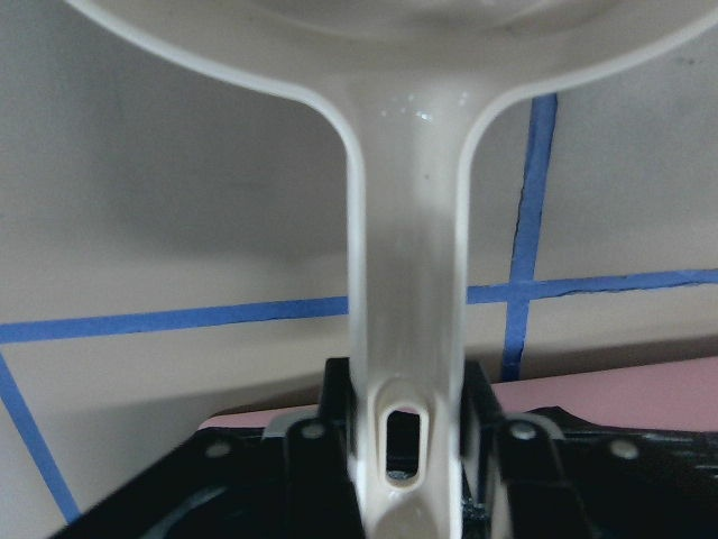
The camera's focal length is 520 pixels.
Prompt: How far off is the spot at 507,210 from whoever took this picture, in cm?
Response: About 20.7 centimetres

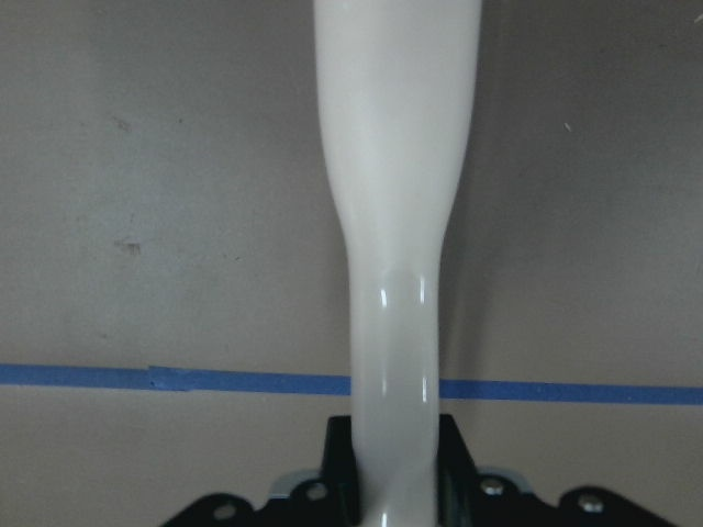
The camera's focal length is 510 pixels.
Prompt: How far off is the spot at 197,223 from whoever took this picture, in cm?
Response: About 19.1 centimetres

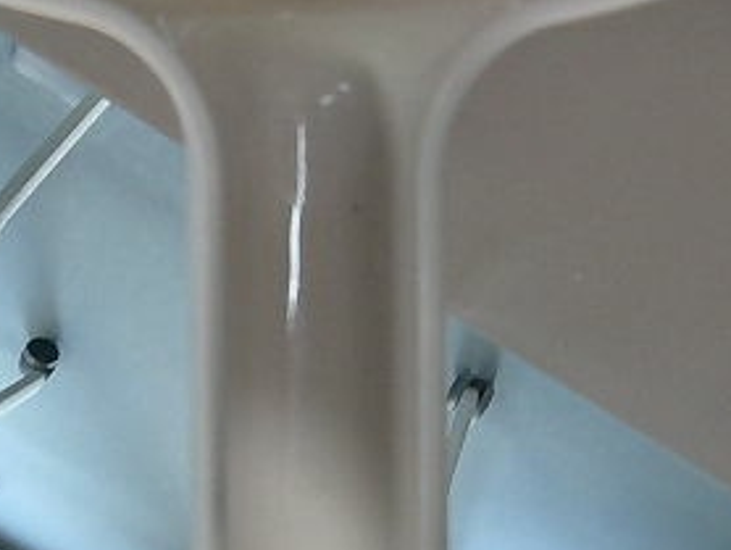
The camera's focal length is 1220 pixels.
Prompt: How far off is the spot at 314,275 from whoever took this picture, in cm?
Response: About 14.1 centimetres

